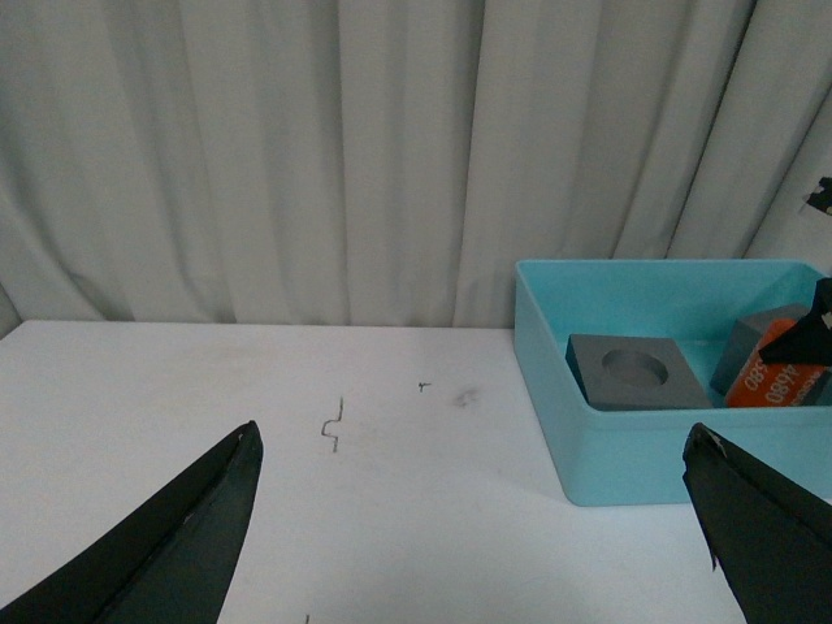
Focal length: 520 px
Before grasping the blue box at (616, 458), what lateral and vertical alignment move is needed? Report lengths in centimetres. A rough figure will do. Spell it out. right: thirteen centimetres, down: nineteen centimetres
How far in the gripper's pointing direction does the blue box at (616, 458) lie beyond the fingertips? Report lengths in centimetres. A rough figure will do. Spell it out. eighteen centimetres
